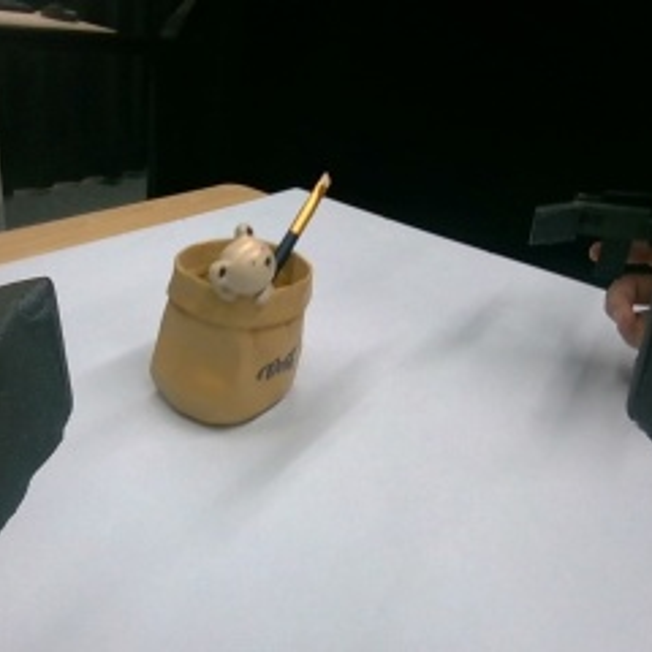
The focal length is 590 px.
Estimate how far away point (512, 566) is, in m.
0.262
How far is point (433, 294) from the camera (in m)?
0.517
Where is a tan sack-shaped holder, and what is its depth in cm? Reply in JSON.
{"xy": [229, 346], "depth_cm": 29.2}
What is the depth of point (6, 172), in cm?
222.1
